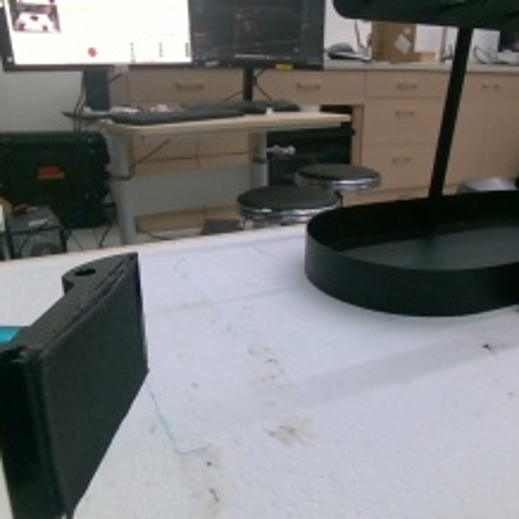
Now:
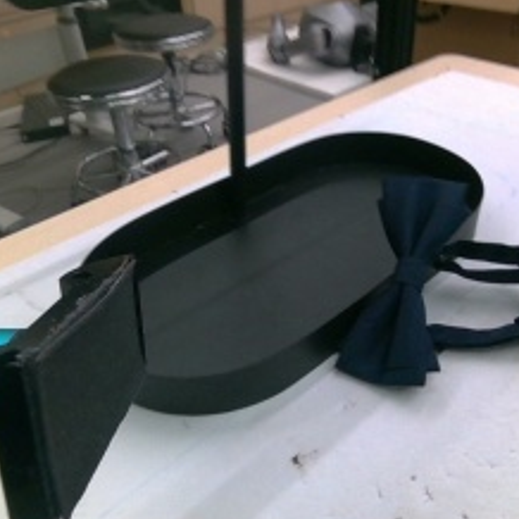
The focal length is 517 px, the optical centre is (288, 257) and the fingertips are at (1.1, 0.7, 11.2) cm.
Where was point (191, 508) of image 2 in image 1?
[397, 354]
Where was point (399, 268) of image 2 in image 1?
out of view
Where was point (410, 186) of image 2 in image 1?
out of view
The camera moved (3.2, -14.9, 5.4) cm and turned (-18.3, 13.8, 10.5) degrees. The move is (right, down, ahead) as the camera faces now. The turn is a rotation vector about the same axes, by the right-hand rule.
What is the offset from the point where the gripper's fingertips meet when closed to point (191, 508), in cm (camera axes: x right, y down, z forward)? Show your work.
Same point in image 1: (397, 354)
Lens distortion: small
Without the rotation = (397, 354) rotated by (18.3, -13.8, -10.5) degrees = (271, 178)
Parallax in y = 178 − 508 = -330 px
Pixels from centre = 178 − 257 = -79 px
Depth = (focal length × move down − pixels from centre × move ahead) ÷ parallax = (517 × (-14.9) − (-79) × 5.4) ÷ (-330) = (-7703.3 − (-426.6)) ÷ (-330) = -7276.7 ÷ (-330) = 22.1 cm
Right of the camera = (x − centre x) × depth ÷ focal length = (191 − 288) × 22.1 ÷ 517 = -4.1 cm
Down from the camera = (y − centre y) × depth ÷ focal length = (508 − 257) × 22.1 ÷ 517 = 10.7 cm
From the fingertips = (right, down, depth) − fingertips = (-4.1, 10.7, 22.1) − (1.1, 0.7, 11.2) = (-5.2, 10.0, 10.9) cm
If I closed now, would that point be between the fingertips? no
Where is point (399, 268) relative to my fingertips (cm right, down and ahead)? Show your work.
Same point in image 1: out of view, so can't triangulate
Estimated depth ≈ 27.6 cm
Right of the camera = (x − centre x) × depth ÷ focal length = (399 − 288) × 27.6 ÷ 517 = 5.9 cm
Down from the camera = (y − centre y) × depth ÷ focal length = (268 − 257) × 27.6 ÷ 517 = 0.6 cm
From the fingertips = (right, down, depth) − fingertips = (5.9, 0.6, 27.6) − (1.1, 0.7, 11.2) = (4.8, -0.1, 16.4) cm
If I closed now, would that point be between the fingertips? no
